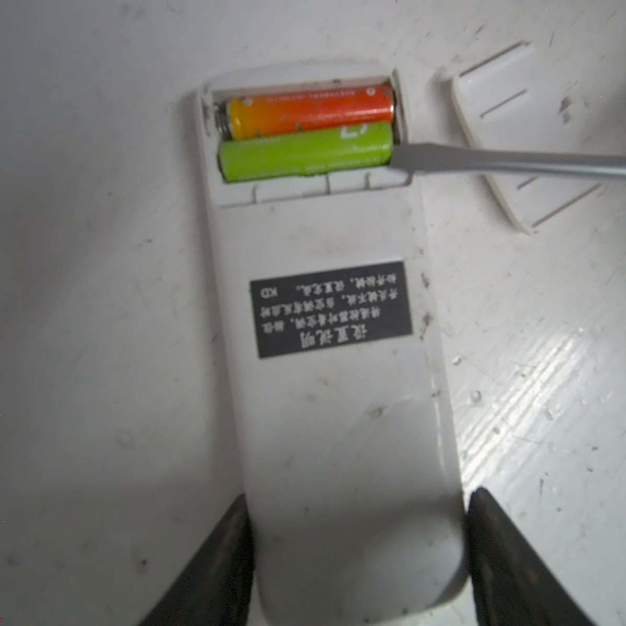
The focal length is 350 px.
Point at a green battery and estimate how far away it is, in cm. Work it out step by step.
Location: (323, 151)
Edges: (220, 164), (393, 142)
Size in pixels = √((393 − 220)² + (164 − 142)²) = 174 px
Physical size ≈ 4.2 cm
Depth = focal length × physical size ÷ size in pixels = 350 × 4.2 ÷ 174 = 8.4 cm
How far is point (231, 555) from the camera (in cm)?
7.4
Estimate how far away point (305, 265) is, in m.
0.084
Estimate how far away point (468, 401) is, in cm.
10.0
